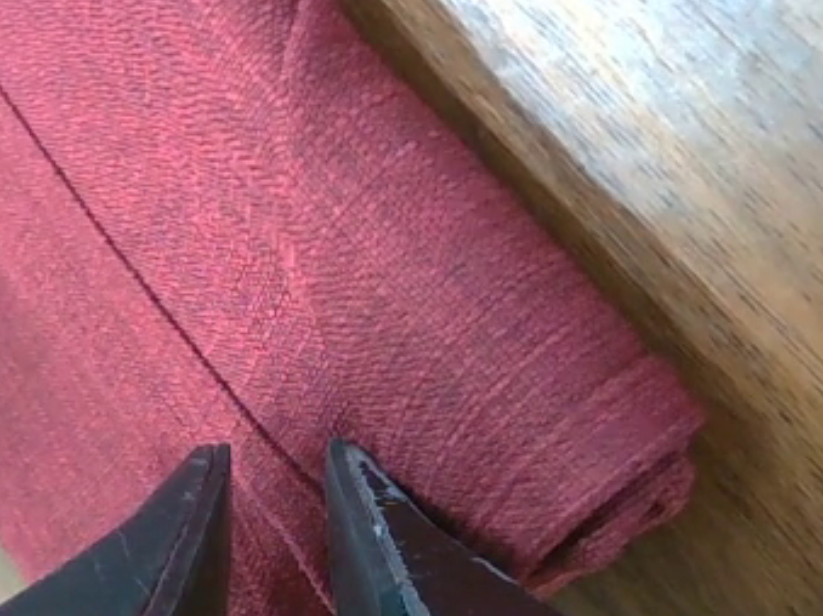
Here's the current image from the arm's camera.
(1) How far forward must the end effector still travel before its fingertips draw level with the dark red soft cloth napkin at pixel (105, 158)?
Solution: The approach-axis offset between the TCP and the dark red soft cloth napkin at pixel (105, 158) is 2 in.
